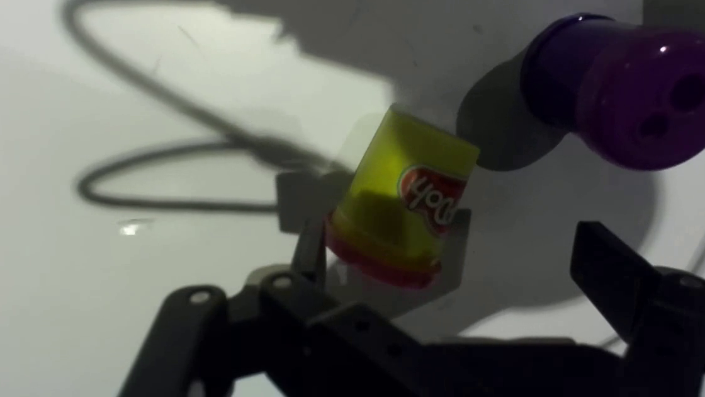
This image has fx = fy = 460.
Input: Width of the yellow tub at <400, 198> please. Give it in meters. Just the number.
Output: 0.040
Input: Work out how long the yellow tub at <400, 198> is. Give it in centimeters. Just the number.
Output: 5.8
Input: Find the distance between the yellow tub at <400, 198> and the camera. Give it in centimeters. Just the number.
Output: 16.0
